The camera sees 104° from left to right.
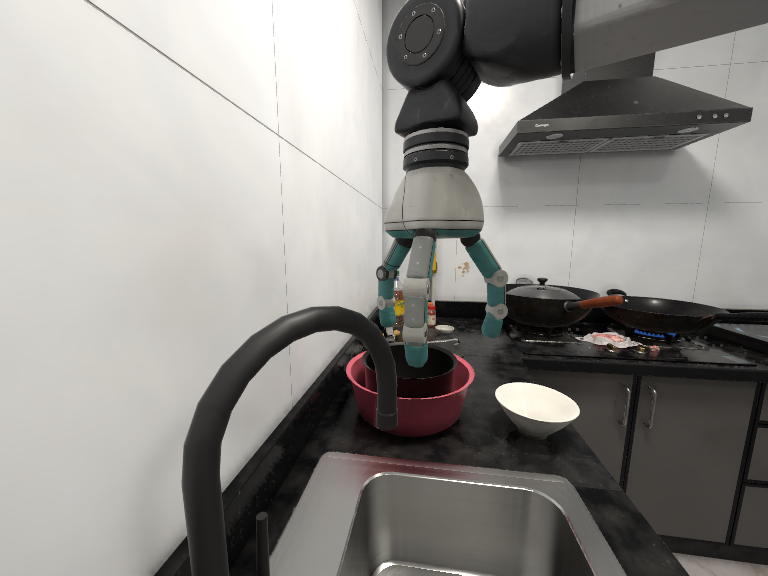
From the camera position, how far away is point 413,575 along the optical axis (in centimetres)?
53.5

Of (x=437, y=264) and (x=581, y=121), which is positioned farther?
(x=437, y=264)

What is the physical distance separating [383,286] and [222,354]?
0.765 ft

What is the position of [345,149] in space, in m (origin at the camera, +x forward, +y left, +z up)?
(0.928, 0.119, 0.428)

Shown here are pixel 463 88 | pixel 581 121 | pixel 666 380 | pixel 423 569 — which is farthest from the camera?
pixel 581 121

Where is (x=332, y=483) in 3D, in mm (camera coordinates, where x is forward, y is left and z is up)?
(522, 90, -340)

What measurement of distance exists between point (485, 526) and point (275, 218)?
652 mm

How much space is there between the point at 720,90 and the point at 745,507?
1724mm

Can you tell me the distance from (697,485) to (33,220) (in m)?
1.831

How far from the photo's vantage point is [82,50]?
228 mm

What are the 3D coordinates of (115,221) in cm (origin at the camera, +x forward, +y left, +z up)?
(25.4, 22.7, 5.6)

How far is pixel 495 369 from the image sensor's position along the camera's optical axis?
3.261ft

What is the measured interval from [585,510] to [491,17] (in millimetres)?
640

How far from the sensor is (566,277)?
157.1 centimetres

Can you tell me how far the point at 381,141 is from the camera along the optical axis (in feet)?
5.203

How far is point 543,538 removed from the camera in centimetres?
50.0

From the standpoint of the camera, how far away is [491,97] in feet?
4.911

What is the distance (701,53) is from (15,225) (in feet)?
7.417

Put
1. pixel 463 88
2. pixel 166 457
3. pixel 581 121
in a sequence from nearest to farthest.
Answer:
pixel 463 88, pixel 166 457, pixel 581 121

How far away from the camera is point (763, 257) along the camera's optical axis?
1428 mm

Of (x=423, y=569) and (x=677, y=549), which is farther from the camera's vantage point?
(x=677, y=549)

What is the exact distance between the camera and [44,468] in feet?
0.691

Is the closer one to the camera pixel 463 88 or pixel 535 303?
pixel 463 88
